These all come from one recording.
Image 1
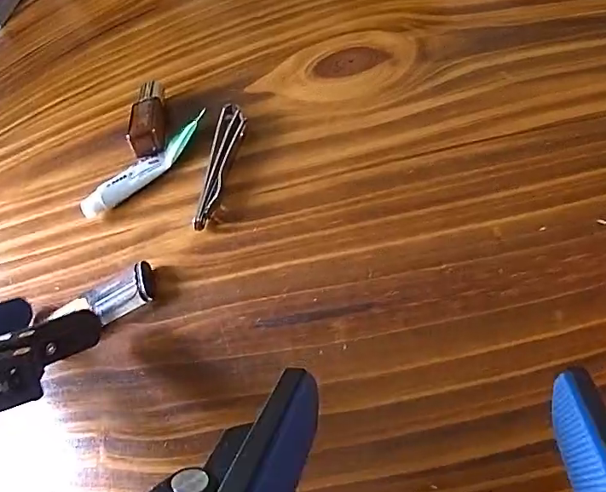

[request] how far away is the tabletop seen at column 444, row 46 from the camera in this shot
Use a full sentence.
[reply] Looking through the camera, the tabletop seen at column 444, row 46 is about 27.8 cm away.
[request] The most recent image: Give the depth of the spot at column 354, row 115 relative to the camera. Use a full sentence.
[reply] In camera coordinates, the spot at column 354, row 115 has a depth of 27.3 cm.
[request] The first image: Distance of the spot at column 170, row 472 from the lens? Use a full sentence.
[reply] The distance between the lens and the spot at column 170, row 472 is 21.4 cm.
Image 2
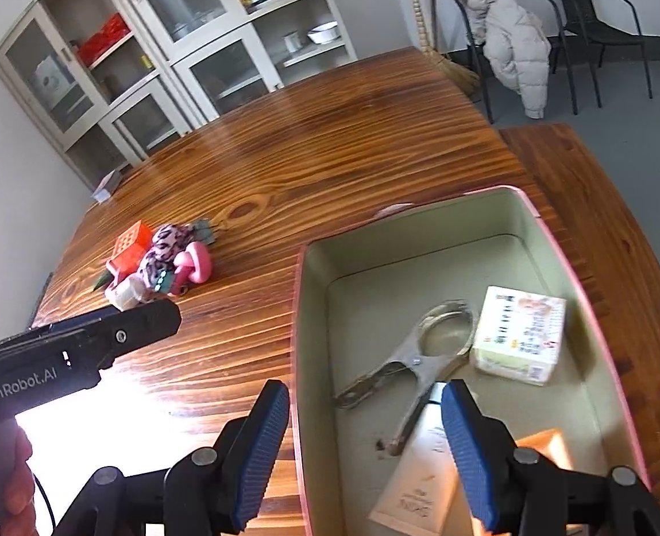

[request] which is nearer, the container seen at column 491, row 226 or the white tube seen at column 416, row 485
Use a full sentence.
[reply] Checking the container seen at column 491, row 226 against the white tube seen at column 416, row 485, the one with less depth is the white tube.
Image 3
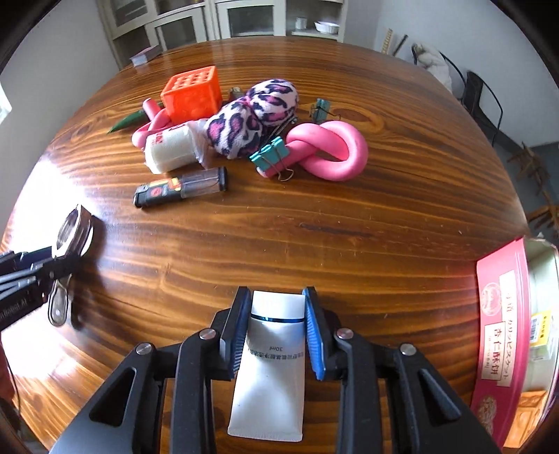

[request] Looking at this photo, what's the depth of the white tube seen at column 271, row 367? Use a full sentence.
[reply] Judging by eye, the white tube seen at column 271, row 367 is 8.9 cm from the camera.
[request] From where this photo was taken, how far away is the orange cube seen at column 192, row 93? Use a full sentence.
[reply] The camera's distance to the orange cube seen at column 192, row 93 comes out to 16.1 cm.
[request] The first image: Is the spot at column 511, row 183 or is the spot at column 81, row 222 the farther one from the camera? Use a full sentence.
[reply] Of the spot at column 511, row 183 and the spot at column 81, row 222, the camera is farther from the spot at column 81, row 222.
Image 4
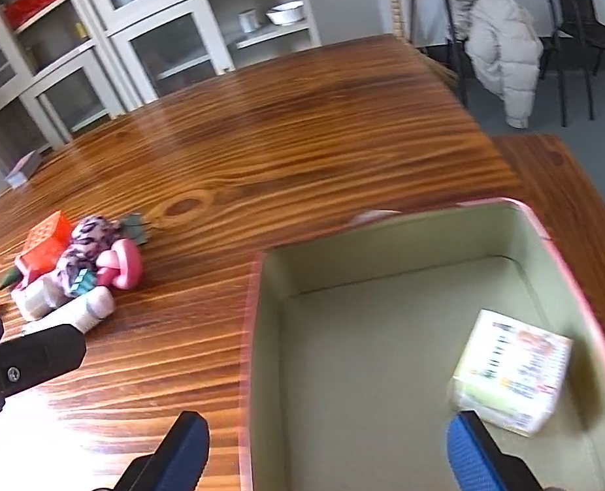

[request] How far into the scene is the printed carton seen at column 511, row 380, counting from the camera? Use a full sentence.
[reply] From the viewpoint of this photo, the printed carton seen at column 511, row 380 is 16.4 cm away.
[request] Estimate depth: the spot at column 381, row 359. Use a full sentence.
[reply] From the lens, the spot at column 381, row 359 is about 24.1 cm away.
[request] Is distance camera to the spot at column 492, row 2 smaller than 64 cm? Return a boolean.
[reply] False
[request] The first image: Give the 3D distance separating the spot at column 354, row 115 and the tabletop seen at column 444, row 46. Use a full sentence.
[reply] In the real scene, the spot at column 354, row 115 and the tabletop seen at column 444, row 46 are separated by 6.9 cm, point to point.
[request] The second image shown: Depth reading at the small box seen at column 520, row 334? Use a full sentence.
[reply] The distance from the camera to the small box seen at column 520, row 334 is 17.8 cm.
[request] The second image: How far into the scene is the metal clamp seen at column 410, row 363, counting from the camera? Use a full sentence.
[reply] The metal clamp seen at column 410, row 363 sits 21.9 cm from the camera.
